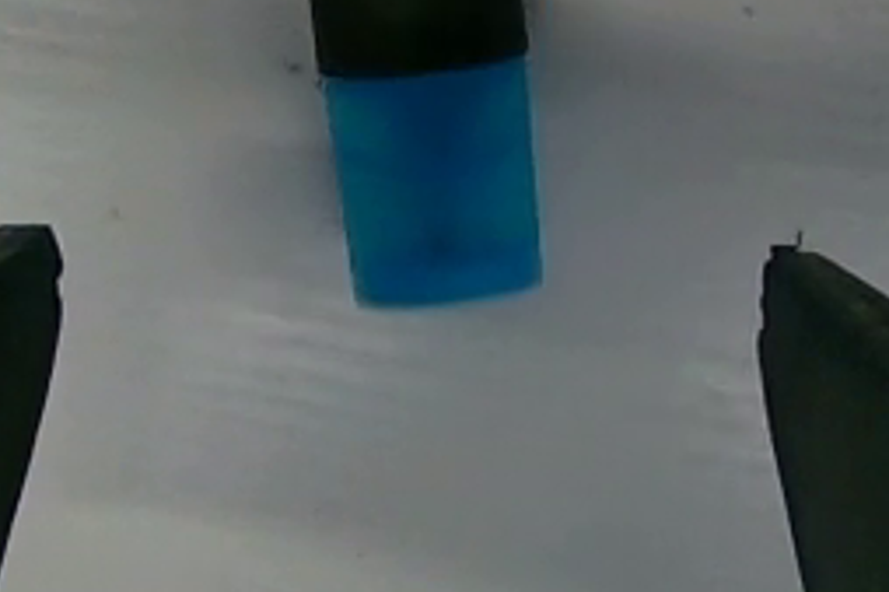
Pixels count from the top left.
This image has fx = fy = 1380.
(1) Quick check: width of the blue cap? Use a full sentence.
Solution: The estimated width of the blue cap is 2.5 centimeters.
